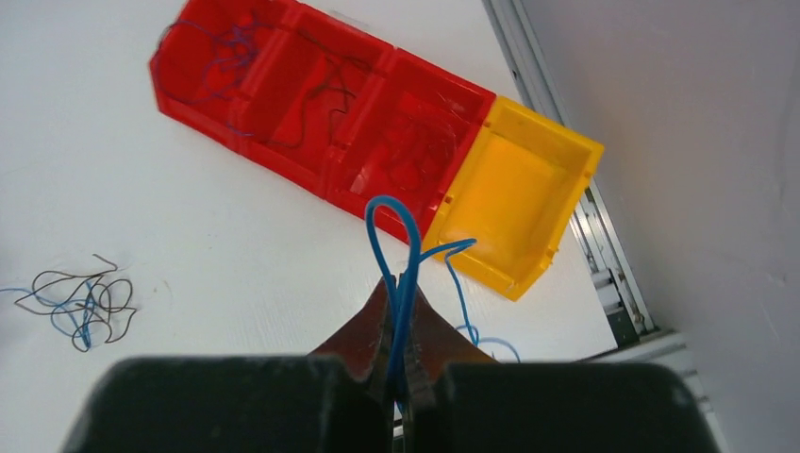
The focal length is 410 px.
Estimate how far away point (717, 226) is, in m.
0.347
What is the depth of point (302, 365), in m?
0.033
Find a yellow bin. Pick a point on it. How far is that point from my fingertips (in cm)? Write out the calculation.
Where the fingertips would meet: at (397, 279), depth ≈ 14.9 cm
Yellow bin: at (566, 152), depth ≈ 43.8 cm
Forward = object depth − fingertip depth = 43.8 − 14.9 = 28.9 cm
Right of the fingertips ≈ 18.0 cm
Down from the fingertips ≈ -10.2 cm
Straight-line distance = √(forward² + right² + down²) = √(28.9² + 18.0² + (-10.2)²) = 35.5 cm
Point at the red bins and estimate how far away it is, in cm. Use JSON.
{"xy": [275, 159], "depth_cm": 46.6}
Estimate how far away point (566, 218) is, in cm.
40.5
